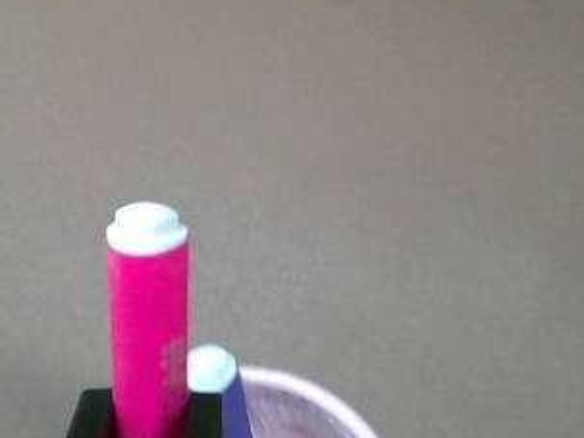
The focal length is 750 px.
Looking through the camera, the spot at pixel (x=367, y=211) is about 0.341 m away.
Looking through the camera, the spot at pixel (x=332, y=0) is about 0.381 m away.
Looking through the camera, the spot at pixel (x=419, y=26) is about 0.374 m away.
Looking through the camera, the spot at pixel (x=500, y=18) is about 0.375 m away.
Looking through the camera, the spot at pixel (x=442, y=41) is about 0.371 m away.
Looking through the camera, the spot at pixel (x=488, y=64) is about 0.365 m away.
